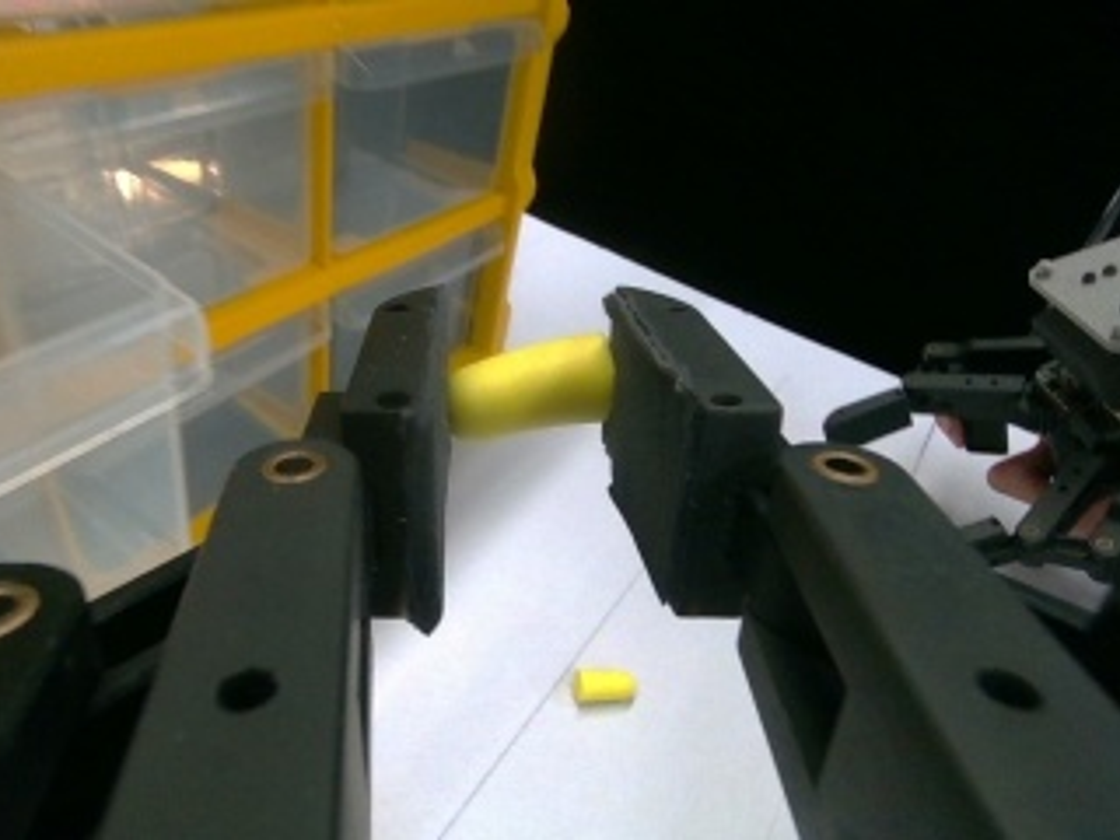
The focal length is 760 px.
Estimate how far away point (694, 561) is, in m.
0.090
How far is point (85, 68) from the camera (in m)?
0.187
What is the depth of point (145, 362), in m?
0.130
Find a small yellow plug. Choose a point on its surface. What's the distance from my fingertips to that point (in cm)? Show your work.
Where the fingertips would meet: at (509, 387), depth ≈ 10.8 cm
Small yellow plug: at (530, 390), depth ≈ 9.9 cm
Ahead = object depth - fingertip depth = 9.9 - 10.8 = -0.9 cm
Right of the fingertips ≈ 0.2 cm
Down from the fingertips ≈ 0.1 cm
Total distance = √(ahead² + right² + down²) = √((-0.9)² + 0.2² + 0.1²) = 0.9 cm
